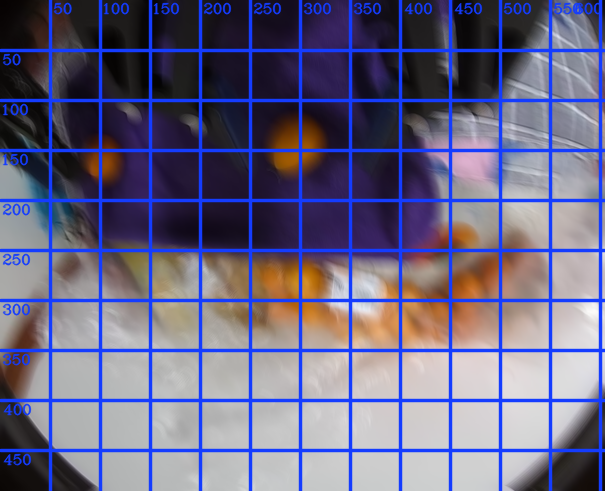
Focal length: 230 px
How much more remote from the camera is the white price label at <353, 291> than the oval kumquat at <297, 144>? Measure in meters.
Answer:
The white price label at <353, 291> sits 0.064m further back.
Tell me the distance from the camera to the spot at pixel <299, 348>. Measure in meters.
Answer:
Close to 0.194m.
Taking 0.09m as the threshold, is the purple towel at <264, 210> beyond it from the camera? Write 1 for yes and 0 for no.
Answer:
1
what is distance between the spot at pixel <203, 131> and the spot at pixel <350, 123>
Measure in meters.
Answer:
Estimated: 0.102m.
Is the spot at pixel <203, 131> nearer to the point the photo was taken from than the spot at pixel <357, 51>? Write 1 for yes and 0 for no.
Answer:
1
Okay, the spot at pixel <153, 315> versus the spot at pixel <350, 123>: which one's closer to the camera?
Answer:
Should be the spot at pixel <350, 123>.
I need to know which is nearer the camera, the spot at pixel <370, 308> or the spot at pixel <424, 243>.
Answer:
Looks like the spot at pixel <424, 243>.
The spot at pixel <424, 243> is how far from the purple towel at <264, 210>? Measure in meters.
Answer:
My estimate is 0.127m.
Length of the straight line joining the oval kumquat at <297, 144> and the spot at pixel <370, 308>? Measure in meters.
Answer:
My estimate is 0.153m.
